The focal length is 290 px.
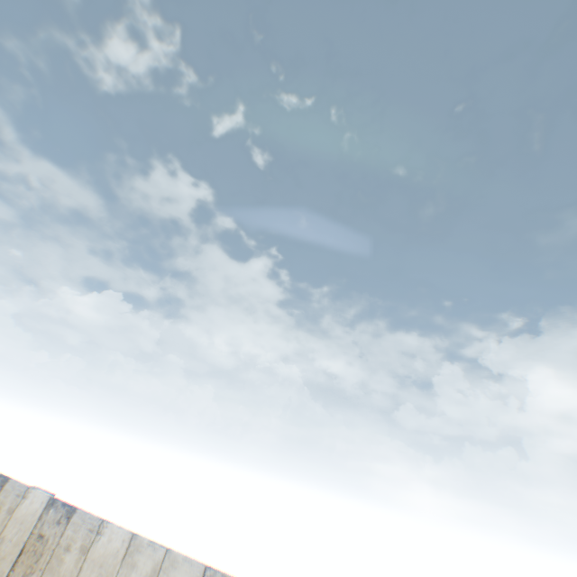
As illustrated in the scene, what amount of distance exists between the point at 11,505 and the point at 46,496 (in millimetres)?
1437

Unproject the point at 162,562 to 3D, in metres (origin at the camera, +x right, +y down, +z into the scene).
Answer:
(-3.14, 6.84, 7.21)

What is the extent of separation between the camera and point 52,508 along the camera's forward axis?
9008mm

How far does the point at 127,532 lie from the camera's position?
789cm

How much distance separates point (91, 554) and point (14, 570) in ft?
8.65

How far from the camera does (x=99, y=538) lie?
8.02 metres

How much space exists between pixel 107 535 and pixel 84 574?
2.88ft

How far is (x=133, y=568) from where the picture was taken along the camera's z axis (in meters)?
7.33

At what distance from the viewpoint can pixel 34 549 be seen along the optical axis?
8414mm

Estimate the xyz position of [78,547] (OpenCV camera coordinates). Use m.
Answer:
(-5.85, 7.24, 8.05)

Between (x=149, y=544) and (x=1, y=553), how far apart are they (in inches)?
207

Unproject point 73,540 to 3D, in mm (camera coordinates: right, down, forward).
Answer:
(-6126, 7179, 8219)

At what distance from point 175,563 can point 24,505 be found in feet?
20.4

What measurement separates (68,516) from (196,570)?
4.81 m

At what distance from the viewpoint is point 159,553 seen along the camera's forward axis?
736cm

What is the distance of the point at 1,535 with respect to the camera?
9.02m

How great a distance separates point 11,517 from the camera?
9273mm

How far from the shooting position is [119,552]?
766 cm
